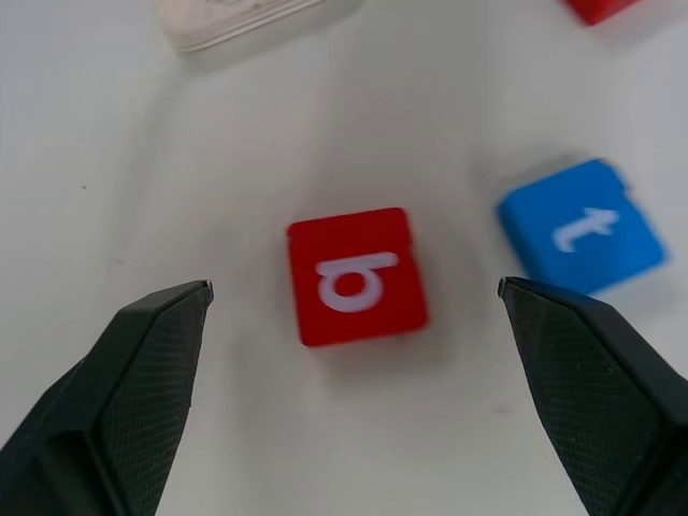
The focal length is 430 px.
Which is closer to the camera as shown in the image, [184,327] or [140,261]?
[184,327]

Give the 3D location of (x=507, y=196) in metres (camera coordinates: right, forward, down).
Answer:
(0.043, 0.106, -0.015)

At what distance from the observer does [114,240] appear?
0.403ft

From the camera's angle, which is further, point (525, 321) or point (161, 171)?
point (161, 171)

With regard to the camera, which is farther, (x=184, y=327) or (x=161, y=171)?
(x=161, y=171)

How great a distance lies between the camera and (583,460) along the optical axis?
7.1cm

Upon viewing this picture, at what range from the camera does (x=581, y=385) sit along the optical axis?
2.78 inches

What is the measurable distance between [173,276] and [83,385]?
6.0 centimetres

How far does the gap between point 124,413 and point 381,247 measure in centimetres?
6.6

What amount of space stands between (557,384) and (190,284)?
79 millimetres

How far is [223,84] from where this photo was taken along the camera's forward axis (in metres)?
0.14

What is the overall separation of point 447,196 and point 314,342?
0.181ft

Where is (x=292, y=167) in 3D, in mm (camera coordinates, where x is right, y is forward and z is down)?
(-13, 126, -27)

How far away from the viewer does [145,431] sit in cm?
6.8

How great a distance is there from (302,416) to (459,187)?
0.07 metres

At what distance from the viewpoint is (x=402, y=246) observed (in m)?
0.11

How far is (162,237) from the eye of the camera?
122 mm

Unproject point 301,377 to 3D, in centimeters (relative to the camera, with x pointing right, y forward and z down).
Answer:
(-0.9, 10.6, 3.0)

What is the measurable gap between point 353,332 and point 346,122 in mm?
65

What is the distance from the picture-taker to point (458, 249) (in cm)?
11.4

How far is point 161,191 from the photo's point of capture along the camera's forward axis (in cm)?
12.6
